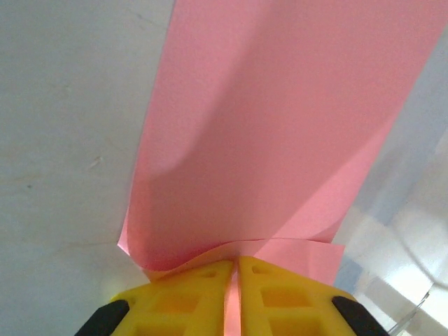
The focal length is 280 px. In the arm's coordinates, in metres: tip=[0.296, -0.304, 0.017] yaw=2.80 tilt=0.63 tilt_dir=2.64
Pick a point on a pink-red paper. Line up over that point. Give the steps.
Pink-red paper: at (278, 96)
Going straight down, the gripper lands at: (228, 270)
Error right in the picture ≈ 0.016 m
Error up in the picture ≈ 0.057 m
Picture right, in the arm's axes = (cos(yaw), sin(yaw)) = (cos(2.80), sin(2.80)) = (-0.942, 0.335)
Picture up, in the arm's axes = (-sin(yaw), cos(yaw)) = (-0.335, -0.942)
Move = error right * picture right + error up * picture up = 0.016 * (-0.942, 0.335) + 0.057 * (-0.335, -0.942) = (-0.034, -0.048) m
Goal = tip + move = (0.296, -0.304) + (-0.034, -0.048) = (0.262, -0.352) m
Distance to move = sqrt((-0.034)^2 + (-0.048)^2) = 0.059 m
Already lined up (within 0.02 m)? 0.059 >= 0.02, so no
